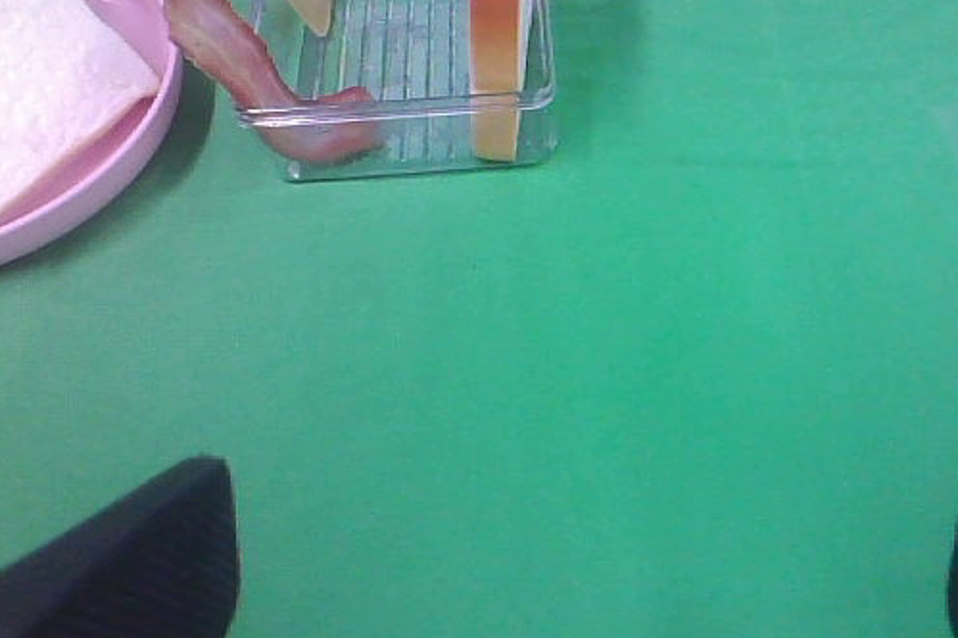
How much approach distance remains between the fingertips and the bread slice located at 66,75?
34.4 centimeters in the pointing direction.
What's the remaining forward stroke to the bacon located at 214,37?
28.7 centimeters more.
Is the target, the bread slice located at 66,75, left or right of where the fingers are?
Left, no doubt.
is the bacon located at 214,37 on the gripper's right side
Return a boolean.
false
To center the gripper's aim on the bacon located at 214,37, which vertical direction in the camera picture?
Up, in the camera frame.
